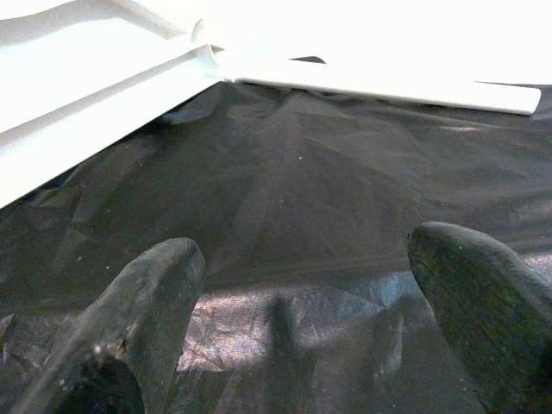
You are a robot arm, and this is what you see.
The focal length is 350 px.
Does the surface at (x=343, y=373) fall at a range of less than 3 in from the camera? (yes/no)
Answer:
no
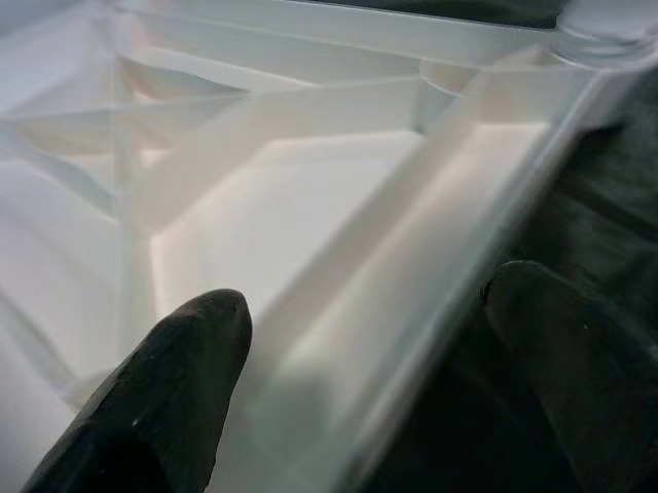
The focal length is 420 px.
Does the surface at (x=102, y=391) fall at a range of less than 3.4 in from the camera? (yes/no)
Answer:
yes
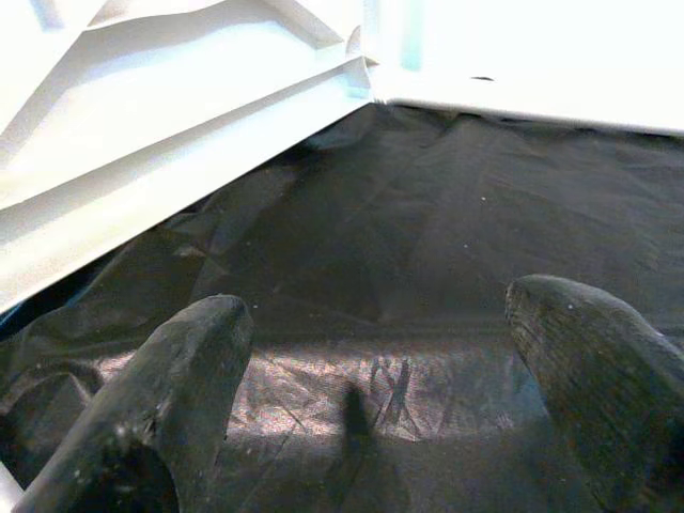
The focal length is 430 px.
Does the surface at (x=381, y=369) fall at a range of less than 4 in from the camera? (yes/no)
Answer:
no
